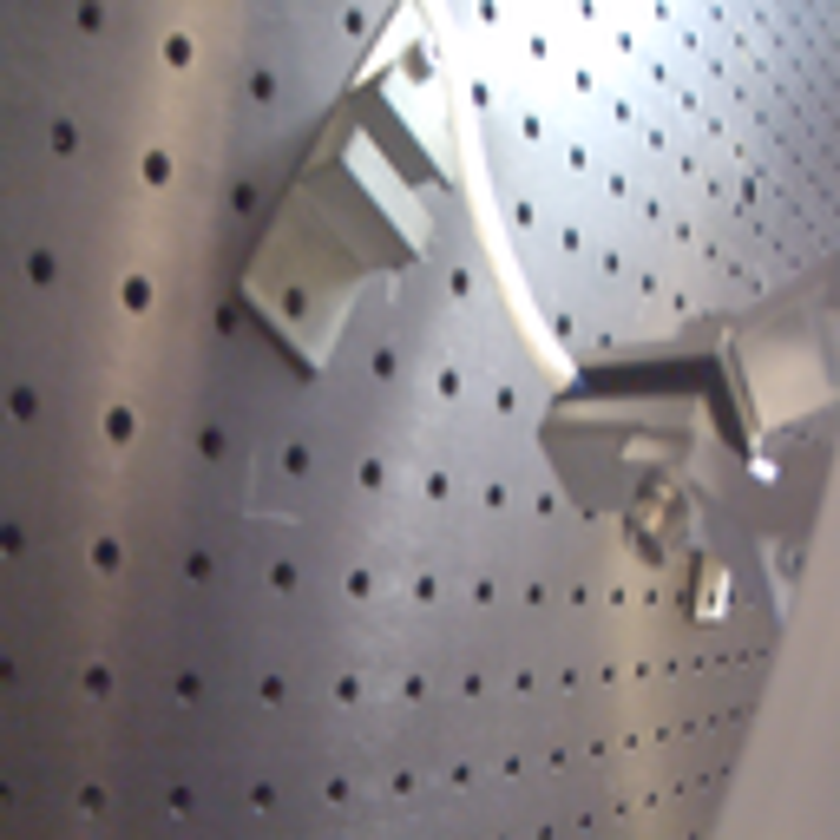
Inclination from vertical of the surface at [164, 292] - 90°
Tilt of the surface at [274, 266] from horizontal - 1°
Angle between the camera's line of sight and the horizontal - 54°
